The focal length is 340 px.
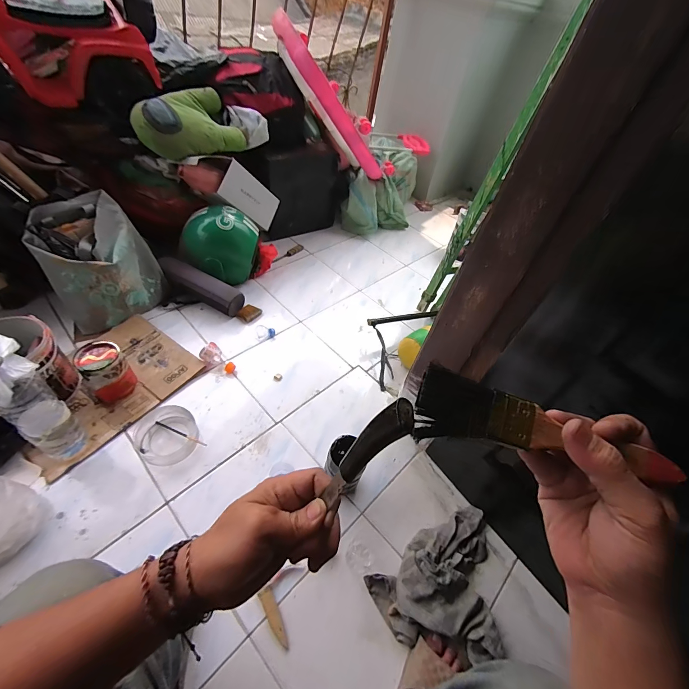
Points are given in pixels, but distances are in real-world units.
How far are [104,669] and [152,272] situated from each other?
1.096 metres

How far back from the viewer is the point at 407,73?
1633mm

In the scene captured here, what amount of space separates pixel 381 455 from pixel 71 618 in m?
0.708

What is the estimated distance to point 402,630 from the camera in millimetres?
632

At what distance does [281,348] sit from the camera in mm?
1099

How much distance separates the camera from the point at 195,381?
978 millimetres

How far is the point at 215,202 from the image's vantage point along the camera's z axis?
120.3 centimetres

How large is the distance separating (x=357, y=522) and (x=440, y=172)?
183.0 cm

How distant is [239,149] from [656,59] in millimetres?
1149

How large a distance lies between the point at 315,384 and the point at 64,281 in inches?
30.16

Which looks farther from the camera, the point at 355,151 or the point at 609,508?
the point at 355,151

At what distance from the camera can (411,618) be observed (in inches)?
24.27

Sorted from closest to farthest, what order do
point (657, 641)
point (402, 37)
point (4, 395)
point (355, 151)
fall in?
point (657, 641) < point (4, 395) < point (355, 151) < point (402, 37)

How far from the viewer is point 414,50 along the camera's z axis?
156.0cm

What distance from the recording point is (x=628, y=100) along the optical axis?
14.36 inches

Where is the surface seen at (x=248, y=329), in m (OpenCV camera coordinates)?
(-0.321, -0.050, 1.126)

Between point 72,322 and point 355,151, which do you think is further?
point 355,151

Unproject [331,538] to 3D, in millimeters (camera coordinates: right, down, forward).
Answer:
(-11, 155, 270)

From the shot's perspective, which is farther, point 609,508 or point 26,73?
point 26,73

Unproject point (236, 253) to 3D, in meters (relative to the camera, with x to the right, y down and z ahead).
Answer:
(-0.385, -0.325, 1.201)

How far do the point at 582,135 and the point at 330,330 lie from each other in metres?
0.870

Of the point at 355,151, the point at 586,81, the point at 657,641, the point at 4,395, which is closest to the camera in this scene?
the point at 657,641

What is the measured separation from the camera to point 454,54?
1489 millimetres
